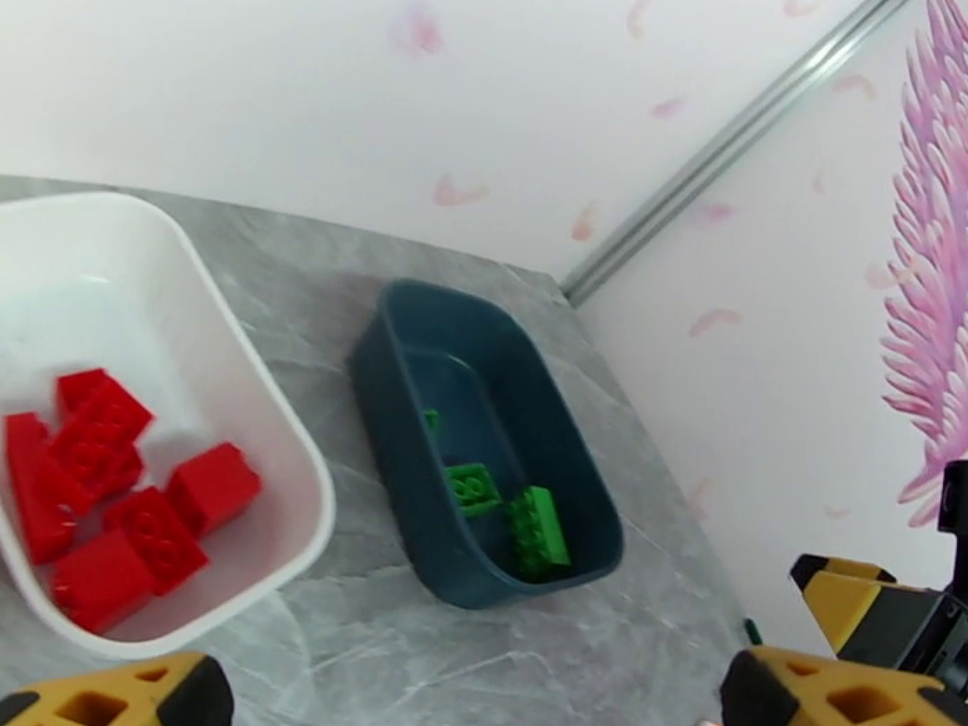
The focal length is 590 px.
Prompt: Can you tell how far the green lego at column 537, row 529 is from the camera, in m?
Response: Around 0.414 metres

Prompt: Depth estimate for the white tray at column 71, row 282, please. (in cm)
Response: Around 28.5 centimetres

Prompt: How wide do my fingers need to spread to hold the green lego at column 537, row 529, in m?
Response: Around 0.034 metres

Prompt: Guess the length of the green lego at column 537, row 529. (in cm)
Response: Around 6.2 centimetres

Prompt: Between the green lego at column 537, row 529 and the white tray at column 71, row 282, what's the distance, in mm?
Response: Around 362 millimetres

